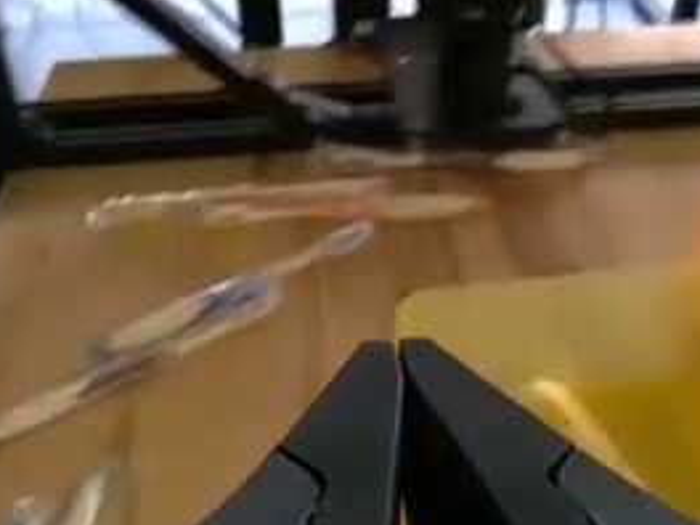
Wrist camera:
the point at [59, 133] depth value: 64.1cm
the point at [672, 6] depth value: 275.5cm
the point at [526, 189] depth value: 59.7cm
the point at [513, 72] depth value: 65.6cm
